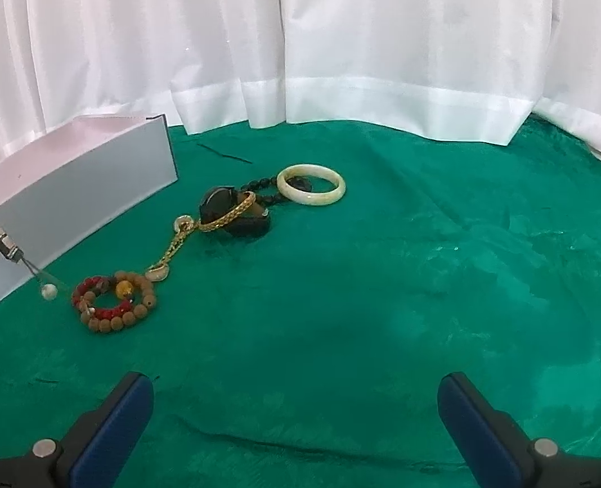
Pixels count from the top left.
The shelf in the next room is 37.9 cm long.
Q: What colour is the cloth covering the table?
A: Green
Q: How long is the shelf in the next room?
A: 37.9 cm
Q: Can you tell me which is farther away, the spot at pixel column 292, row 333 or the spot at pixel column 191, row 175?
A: the spot at pixel column 191, row 175
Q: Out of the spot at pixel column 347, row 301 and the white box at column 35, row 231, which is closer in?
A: the spot at pixel column 347, row 301
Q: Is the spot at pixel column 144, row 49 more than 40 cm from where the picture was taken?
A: yep
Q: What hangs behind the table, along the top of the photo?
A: A white curtain
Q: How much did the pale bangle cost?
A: I can't tell the bangle's price from the photo.
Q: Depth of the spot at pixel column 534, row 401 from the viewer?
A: ~16.5 cm
